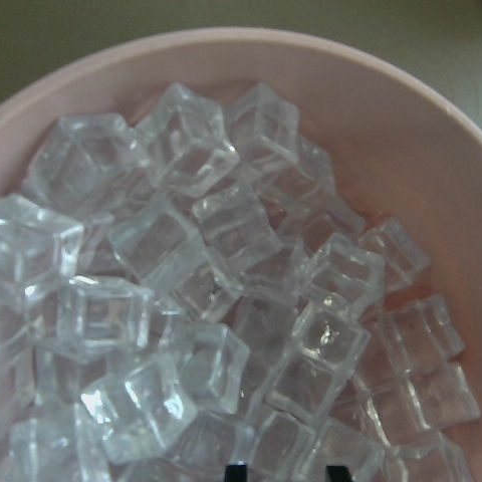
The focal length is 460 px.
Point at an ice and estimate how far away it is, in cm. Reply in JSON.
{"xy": [142, 409], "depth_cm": 14.2}
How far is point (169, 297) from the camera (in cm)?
15.9
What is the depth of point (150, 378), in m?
0.14
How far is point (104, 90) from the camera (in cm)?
12.1
